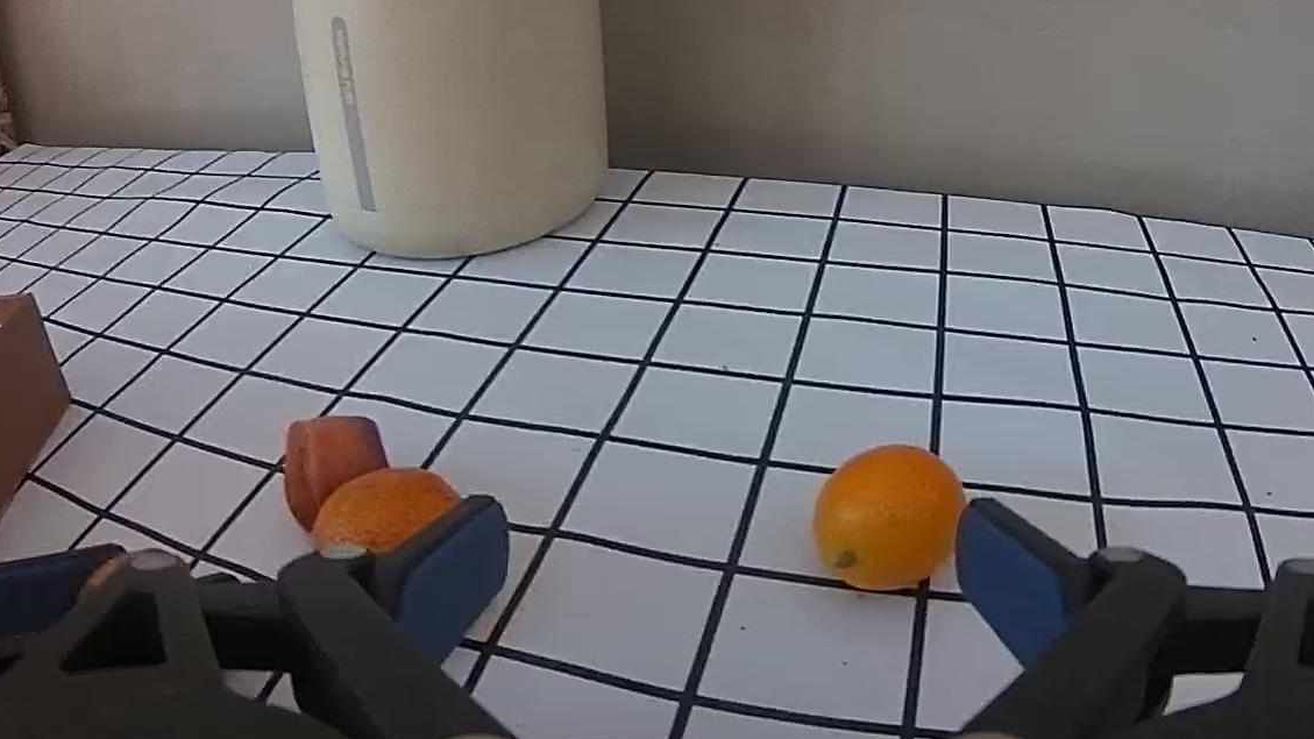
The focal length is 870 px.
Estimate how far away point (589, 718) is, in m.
0.167
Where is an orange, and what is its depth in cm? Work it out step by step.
Pixel: (883, 525)
Opposite edges: (866, 589), (905, 446)
Size in the image = √((905 − 866)² + (589 − 446)²) = 148 px
Real size ≈ 3.4 cm
Depth = focal length × real size ÷ size in the image = 870 × 3.4 ÷ 148 = 20.0 cm
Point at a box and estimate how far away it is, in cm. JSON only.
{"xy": [16, 384], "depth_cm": 21.8}
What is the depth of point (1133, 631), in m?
0.073
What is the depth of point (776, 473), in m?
0.236
